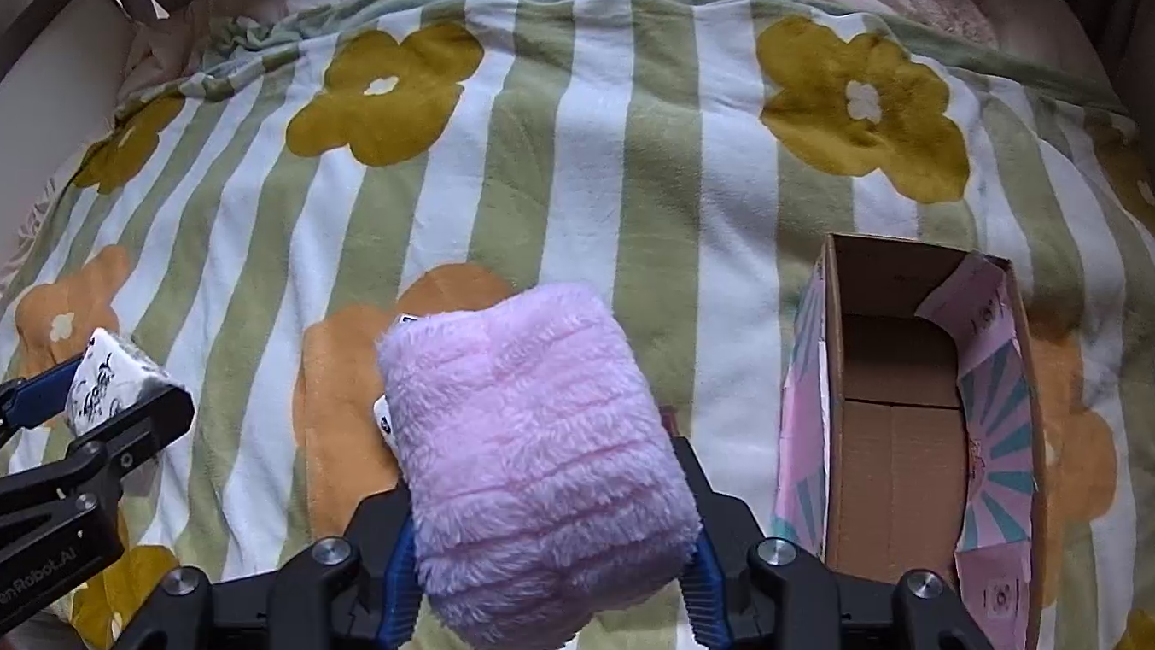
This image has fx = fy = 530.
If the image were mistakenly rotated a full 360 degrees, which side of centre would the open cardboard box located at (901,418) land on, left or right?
right
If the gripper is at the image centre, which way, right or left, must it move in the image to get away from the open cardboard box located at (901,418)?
left
